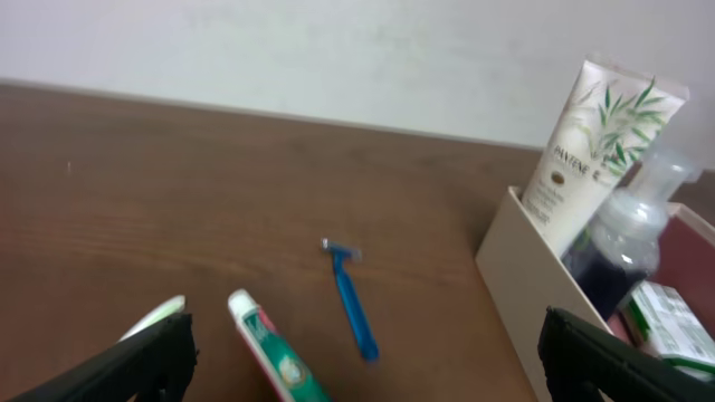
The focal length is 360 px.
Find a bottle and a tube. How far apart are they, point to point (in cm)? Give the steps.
Bottle: at (611, 257), depth: about 26.8 cm
Tube: at (623, 102), depth: about 23.6 cm
Gap in the image plane: about 10.8 cm
Depth gap = 26.8 - 23.6 = 3.2 cm
Total distance = sqrt(gap in the image plane^2 + depth gap^2) = sqrt(10.8^2 + 3.2^2) = 11.3 cm
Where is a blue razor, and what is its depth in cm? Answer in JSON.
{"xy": [341, 252], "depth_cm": 35.3}
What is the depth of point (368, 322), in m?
0.296
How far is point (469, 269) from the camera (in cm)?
36.8
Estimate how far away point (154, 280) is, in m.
0.297
